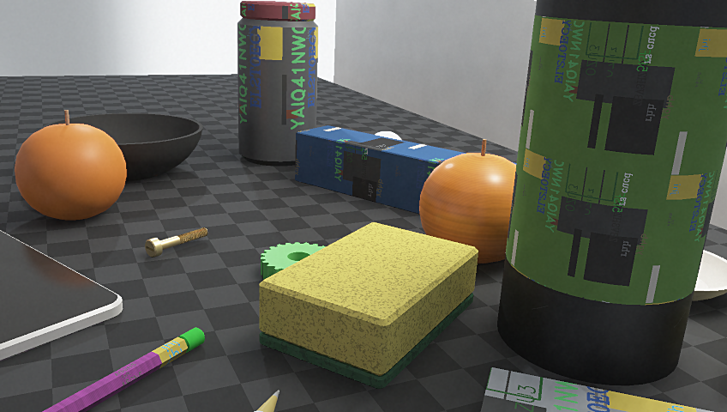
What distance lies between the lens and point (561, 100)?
27.3cm

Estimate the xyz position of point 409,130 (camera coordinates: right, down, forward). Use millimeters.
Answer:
(56, -93, 811)

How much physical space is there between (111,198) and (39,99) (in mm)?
531

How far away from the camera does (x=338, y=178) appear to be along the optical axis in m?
0.55

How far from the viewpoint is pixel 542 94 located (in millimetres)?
283

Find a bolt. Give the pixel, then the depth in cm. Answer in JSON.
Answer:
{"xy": [158, 246], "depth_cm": 40.2}

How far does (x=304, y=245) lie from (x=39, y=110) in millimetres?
570

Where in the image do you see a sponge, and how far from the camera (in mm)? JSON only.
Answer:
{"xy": [368, 301], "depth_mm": 289}

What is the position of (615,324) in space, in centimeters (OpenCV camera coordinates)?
(10.9, 5.1, 28.5)

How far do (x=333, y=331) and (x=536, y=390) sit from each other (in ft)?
0.29

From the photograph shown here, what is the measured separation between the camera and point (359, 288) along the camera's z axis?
30.1cm

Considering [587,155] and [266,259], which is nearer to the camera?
[587,155]

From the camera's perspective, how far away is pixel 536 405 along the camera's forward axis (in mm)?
259

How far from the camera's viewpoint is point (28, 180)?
42.7 cm

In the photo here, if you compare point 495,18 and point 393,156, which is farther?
point 495,18

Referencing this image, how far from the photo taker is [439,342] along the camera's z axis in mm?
324

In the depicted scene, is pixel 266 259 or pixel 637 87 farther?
pixel 266 259

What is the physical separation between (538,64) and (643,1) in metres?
0.05

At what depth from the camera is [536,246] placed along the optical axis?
296 mm
